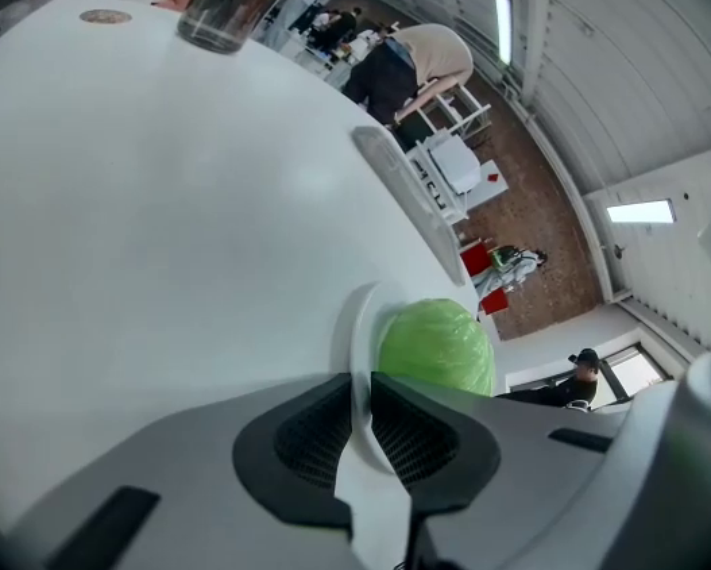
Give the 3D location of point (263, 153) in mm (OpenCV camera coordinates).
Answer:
(-71, -99, 130)

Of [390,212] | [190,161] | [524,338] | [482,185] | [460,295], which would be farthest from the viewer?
[524,338]

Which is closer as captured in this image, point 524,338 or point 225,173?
point 225,173

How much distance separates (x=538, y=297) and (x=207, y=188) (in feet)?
14.375

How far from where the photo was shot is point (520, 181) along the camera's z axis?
261.3 cm

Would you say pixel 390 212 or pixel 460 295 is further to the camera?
pixel 460 295

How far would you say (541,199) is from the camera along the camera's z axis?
2499 mm

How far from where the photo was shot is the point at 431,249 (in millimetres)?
333

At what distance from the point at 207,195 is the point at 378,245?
15.4 cm

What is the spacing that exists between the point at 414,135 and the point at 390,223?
146.47 inches

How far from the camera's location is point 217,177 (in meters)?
0.097

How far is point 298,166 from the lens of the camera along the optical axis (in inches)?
6.12

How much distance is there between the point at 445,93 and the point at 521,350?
184.34 inches

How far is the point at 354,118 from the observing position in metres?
0.329

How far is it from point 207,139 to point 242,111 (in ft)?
0.194

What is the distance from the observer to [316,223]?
0.148 metres

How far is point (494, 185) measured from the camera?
2.477 m

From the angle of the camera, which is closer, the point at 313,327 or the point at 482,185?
the point at 313,327

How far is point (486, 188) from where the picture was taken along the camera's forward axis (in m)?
2.558

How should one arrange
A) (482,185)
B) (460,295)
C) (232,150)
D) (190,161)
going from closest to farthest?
(190,161) < (232,150) < (460,295) < (482,185)

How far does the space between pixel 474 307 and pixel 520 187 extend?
370.8 centimetres

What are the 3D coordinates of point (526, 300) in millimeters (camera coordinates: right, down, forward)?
(3077, 327, 3033)

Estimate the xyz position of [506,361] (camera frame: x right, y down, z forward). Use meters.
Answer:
(2.492, 1.310, 2.846)
